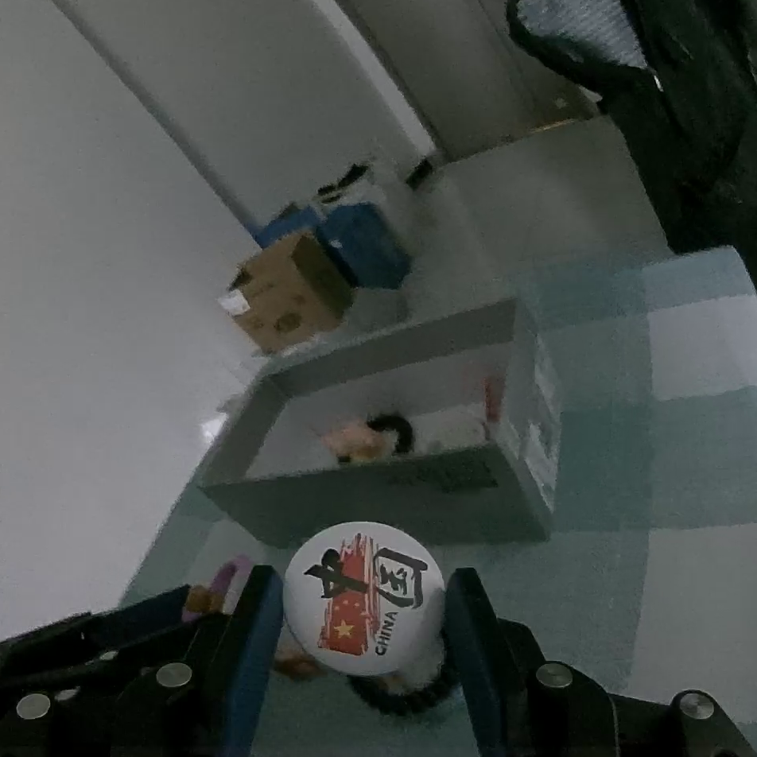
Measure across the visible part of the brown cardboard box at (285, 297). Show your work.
Real size ≈ 29.1 cm
Edge pixels: (242, 328), (333, 264)
Size in pixels = √((333 − 242)² + (328 − 264)²) = 111 px
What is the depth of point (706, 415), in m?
0.18
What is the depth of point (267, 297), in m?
1.17
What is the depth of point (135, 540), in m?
1.08
